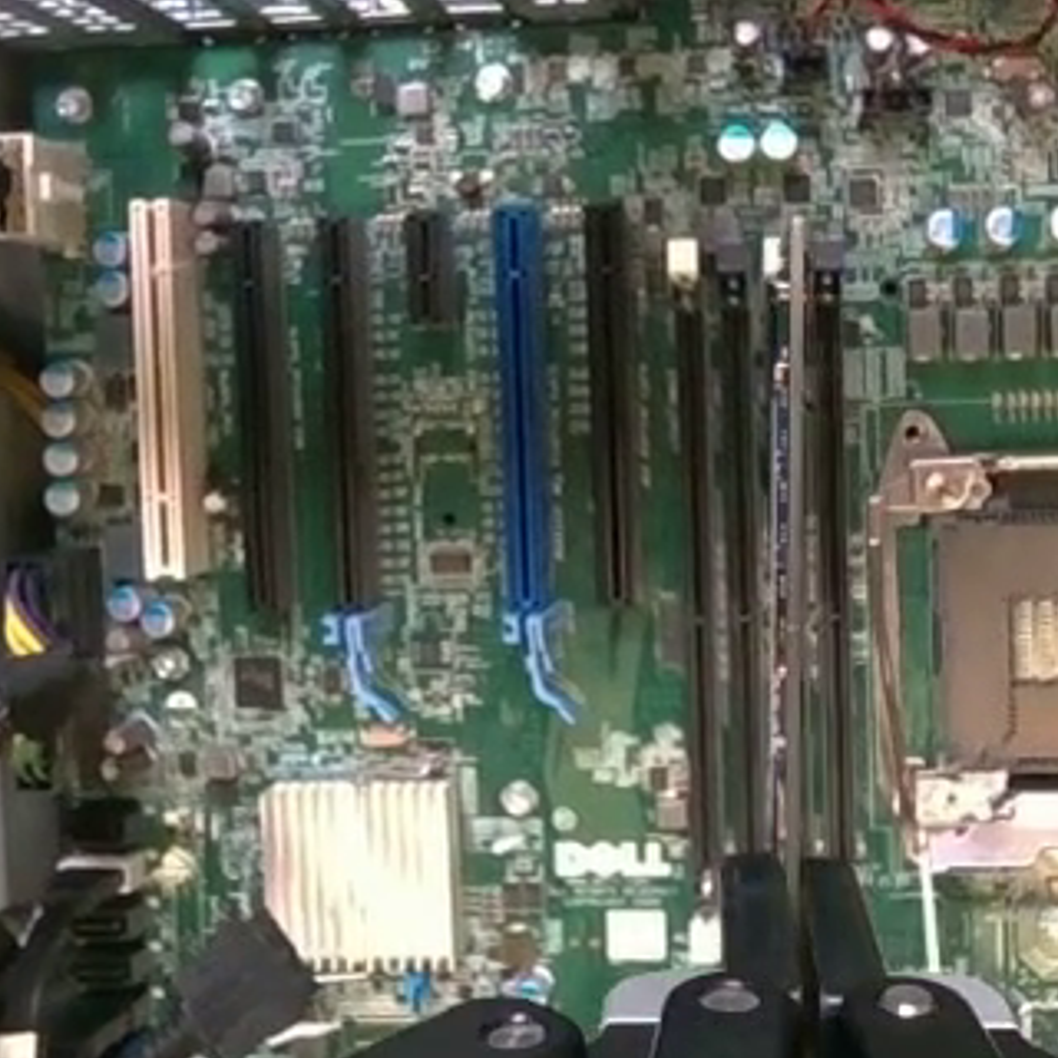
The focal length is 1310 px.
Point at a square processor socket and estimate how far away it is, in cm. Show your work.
Pixel: (1053, 603)
Edges: (1047, 518), (1053, 772)
Size in pixels = sqrt((1053 - 1047)**2 + (772 - 518)**2) = 254 px
Real size ~ 5.7 cm
Depth = focal length * real size / size in pixels = 1310 * 5.7 / 254 = 29.4 cm
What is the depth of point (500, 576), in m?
0.30
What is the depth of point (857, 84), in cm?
29.2
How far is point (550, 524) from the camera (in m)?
0.30
